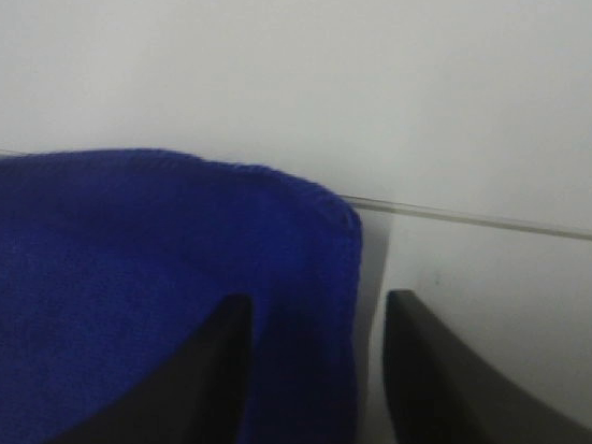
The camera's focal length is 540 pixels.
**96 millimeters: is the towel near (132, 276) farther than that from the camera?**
Yep.

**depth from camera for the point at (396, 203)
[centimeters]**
17.1 centimeters.

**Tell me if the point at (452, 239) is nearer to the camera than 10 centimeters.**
Nope.

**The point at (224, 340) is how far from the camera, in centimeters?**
9.6 centimeters.

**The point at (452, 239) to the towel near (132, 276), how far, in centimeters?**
9.6 centimeters.

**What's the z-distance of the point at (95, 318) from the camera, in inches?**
6.2 inches.

